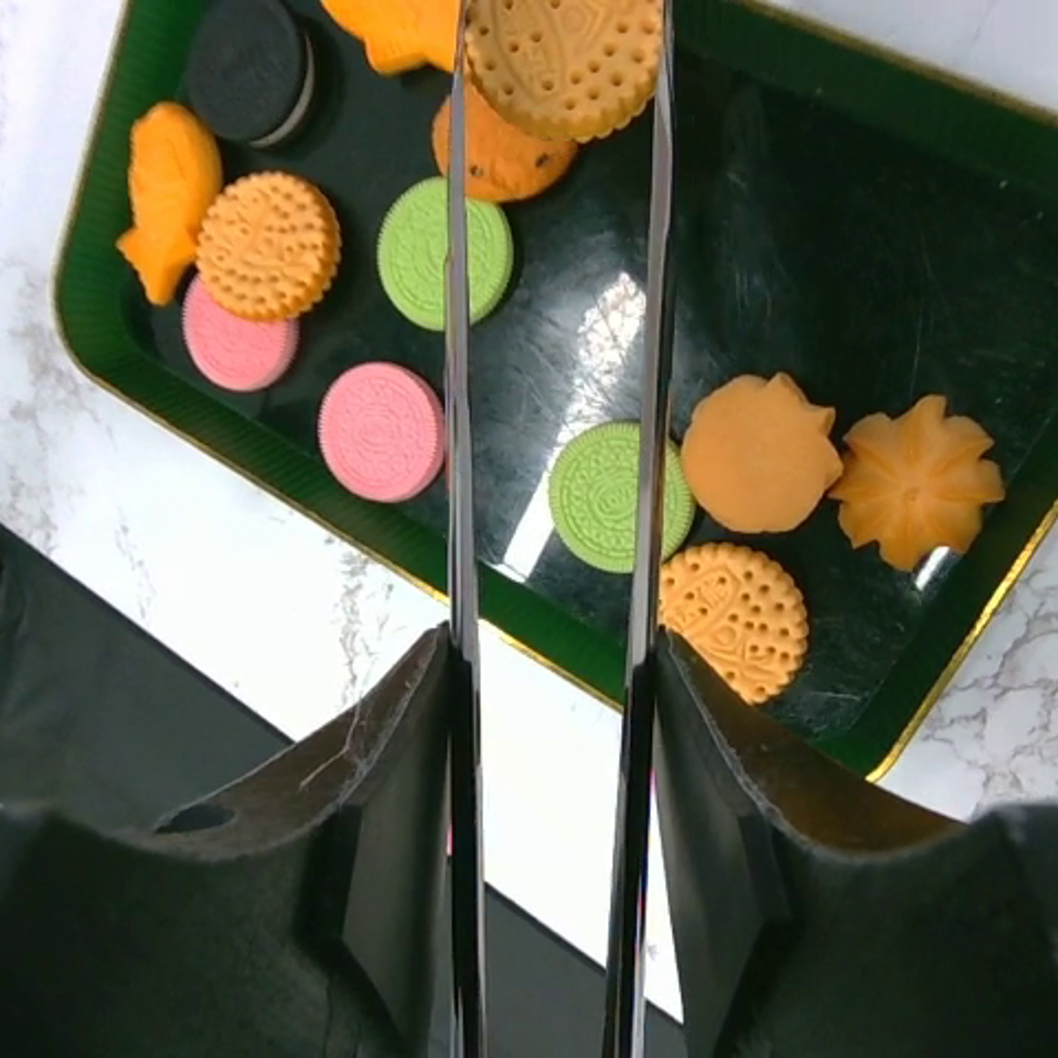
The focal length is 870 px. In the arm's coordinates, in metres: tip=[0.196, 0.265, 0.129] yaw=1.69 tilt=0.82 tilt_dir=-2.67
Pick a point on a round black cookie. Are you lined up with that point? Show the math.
Round black cookie: pixel (252, 56)
Going straight down, the gripper lands at: (683, 566)
Gap right in the image ≈ -0.136 m
Gap up in the image ≈ 0.157 m
Image right, in the arm's axes = (cos(yaw), sin(yaw)) = (cos(1.69), sin(1.69)) = (-0.119, 0.993)
Image up, in the arm's axes = (-sin(yaw), cos(yaw)) = (-0.993, -0.119)
Move = gap right × image right + gap up × image up = -0.136 × (-0.119, 0.993) + 0.157 × (-0.993, -0.119) = (-0.140, -0.154) m
Goal = tip + move = (0.196, 0.265) + (-0.140, -0.154) = (0.056, 0.111) m
Distance to move = √((-0.140)² + (-0.154)²) = 0.208 m
Lined up (within 0.02 m)? 0.208 ≥ 0.02, so no
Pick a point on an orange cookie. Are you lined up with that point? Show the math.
Orange cookie: pixel (761, 461)
Going straight down, the gripper lands at: (683, 566)
Gap right in the image ≈ 0.022 m
Gap up in the image ≈ 0.030 m
Image right, in the arm's axes = (cos(yaw), sin(yaw)) = (cos(1.69), sin(1.69)) = (-0.119, 0.993)
Image up, in the arm's axes = (-sin(yaw), cos(yaw)) = (-0.993, -0.119)
Move = gap right × image right + gap up × image up = 0.022 × (-0.119, 0.993) + 0.030 × (-0.993, -0.119) = (-0.032, 0.018) m
Goal = tip + move = (0.196, 0.265) + (-0.032, 0.018) = (0.164, 0.283) m
Distance to move = √((-0.032)² + 0.018²) = 0.037 m
Lined up (within 0.02 m)? 0.037 ≥ 0.02, so no
